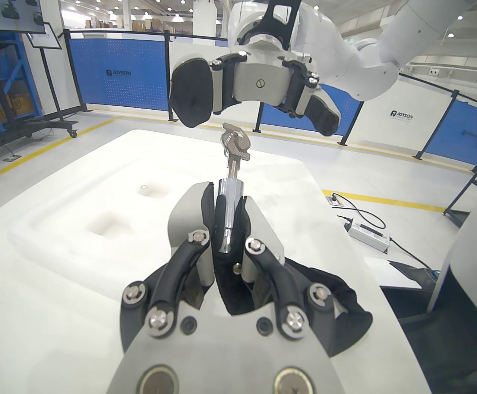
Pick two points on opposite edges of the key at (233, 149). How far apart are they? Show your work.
Actual size: about 2.0 cm
Endpoints: (224, 151), (249, 146)
Apparent size = sqrt((249 - 224)^2 + (151 - 146)^2) = 25 px
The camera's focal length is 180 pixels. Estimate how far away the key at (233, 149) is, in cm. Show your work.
Depth = focal length * actual size / apparent size = 180 * 2.0 / 25 = 14.4 cm
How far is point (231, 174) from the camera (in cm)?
13.2
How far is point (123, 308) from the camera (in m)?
0.063
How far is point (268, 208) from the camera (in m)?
0.370
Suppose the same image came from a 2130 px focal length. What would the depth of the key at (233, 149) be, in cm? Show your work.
Depth = focal length * actual size / apparent size = 2130 * 2.0 / 25 = 170.4 cm
